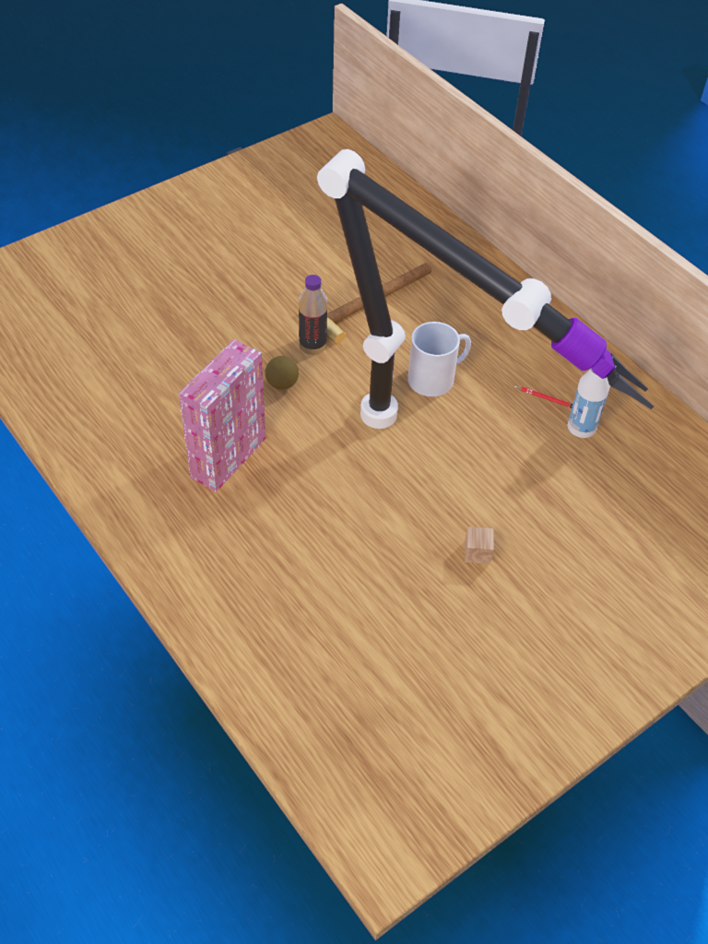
So how far away from us is the surface at (464, 43) in this picture?
[A] 1.54 m [B] 3.05 m [C] 6.06 m [D] 0.77 m
[B] 3.05 m
Give me the direct distance from the pencil near (545, 396) to the bottle near (588, 405).
[A] 0.22 m [B] 0.05 m [C] 0.08 m [D] 0.14 m
[D] 0.14 m
what is distance of the hammer near (357, 304) to the camera
[A] 3.64 m [B] 1.39 m [C] 2.25 m
[C] 2.25 m
Please tell me the depth of the ball near (281, 372) as seen from the camera.
[A] 2.08 m [B] 1.47 m
[A] 2.08 m
Estimate depth: the pencil near (545, 396).
[A] 1.17 m [B] 2.13 m
[B] 2.13 m
Can you tell how far the bottle near (588, 405) is from the camera?
[A] 0.93 m [B] 2.01 m
[B] 2.01 m
